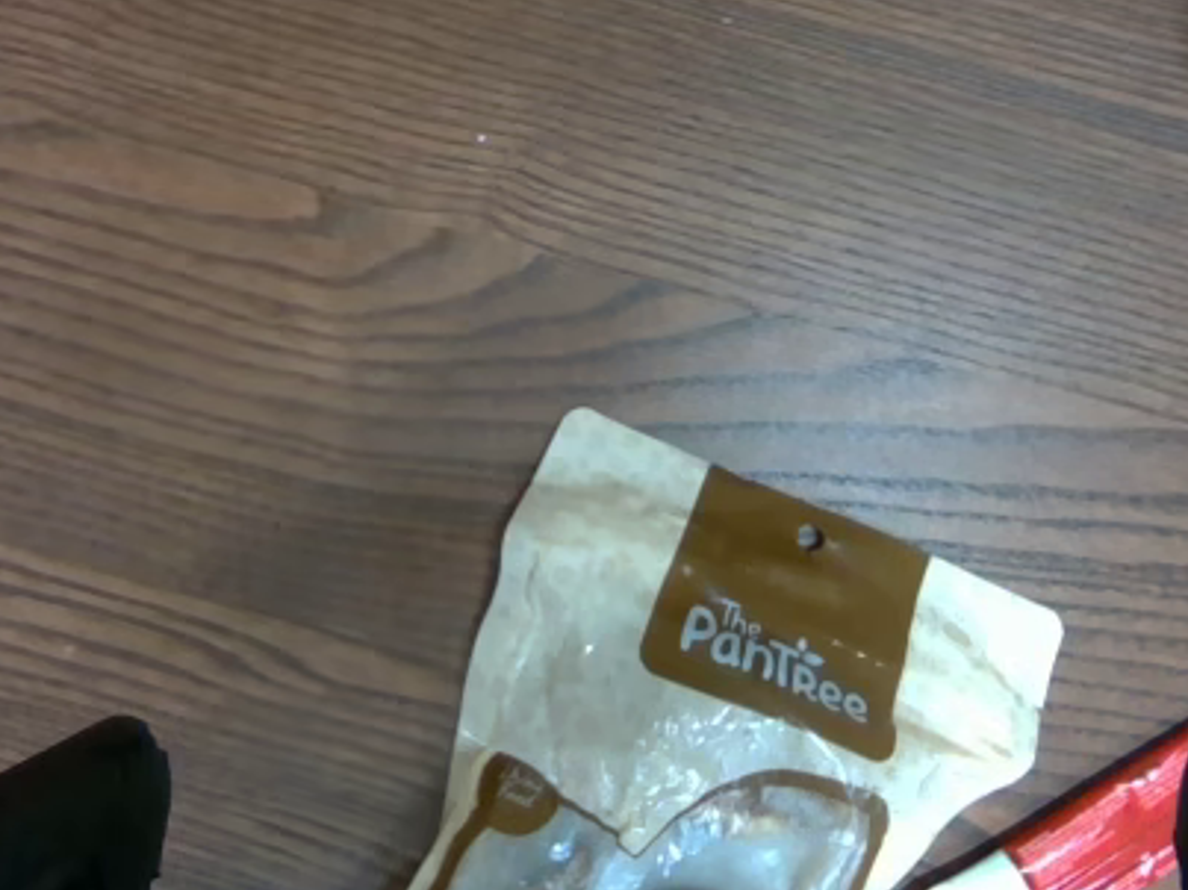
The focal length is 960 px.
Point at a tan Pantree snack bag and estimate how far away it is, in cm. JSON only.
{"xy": [753, 699], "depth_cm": 24.5}
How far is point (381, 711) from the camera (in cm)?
27.3
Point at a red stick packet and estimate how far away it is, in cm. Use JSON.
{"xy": [1074, 862], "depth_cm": 26.6}
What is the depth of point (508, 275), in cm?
28.4
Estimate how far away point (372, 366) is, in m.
0.28
